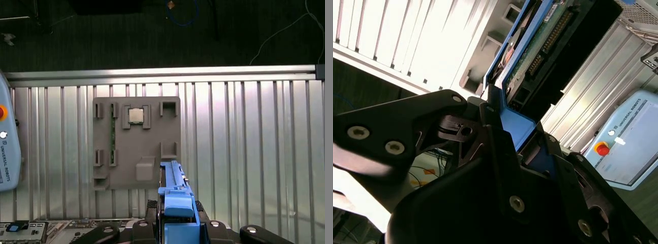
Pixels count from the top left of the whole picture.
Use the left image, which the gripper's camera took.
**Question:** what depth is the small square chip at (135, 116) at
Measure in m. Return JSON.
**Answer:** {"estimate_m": 0.459}

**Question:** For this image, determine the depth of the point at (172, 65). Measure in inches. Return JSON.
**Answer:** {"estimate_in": 51.4}

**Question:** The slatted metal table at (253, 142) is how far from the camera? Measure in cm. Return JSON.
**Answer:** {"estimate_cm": 48.1}

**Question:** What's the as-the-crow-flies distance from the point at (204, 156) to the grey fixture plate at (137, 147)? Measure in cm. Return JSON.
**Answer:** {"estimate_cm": 16.1}

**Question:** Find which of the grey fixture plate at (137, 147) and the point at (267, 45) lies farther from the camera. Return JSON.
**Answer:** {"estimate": "point at (267, 45)"}

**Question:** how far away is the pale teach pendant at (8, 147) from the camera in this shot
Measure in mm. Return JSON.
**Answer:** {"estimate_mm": 439}

